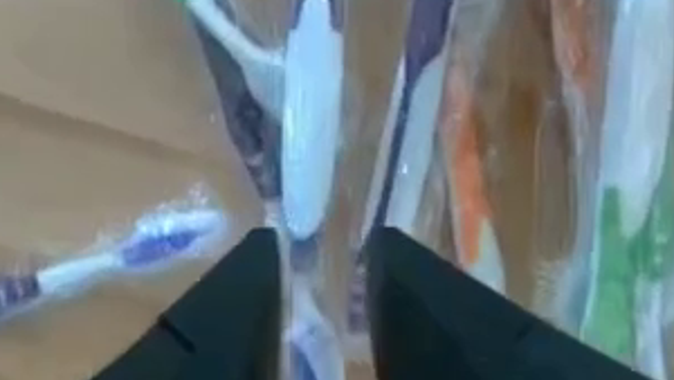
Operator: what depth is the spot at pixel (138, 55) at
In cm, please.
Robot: 19.3 centimetres
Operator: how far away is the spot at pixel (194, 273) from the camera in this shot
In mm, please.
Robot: 206 millimetres
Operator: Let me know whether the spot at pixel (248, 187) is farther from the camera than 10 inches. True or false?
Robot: false
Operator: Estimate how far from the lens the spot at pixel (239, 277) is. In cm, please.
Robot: 8.6 centimetres
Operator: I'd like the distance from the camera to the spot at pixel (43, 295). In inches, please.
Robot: 8.4 inches
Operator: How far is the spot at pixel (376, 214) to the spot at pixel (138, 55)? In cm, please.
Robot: 7.7 centimetres
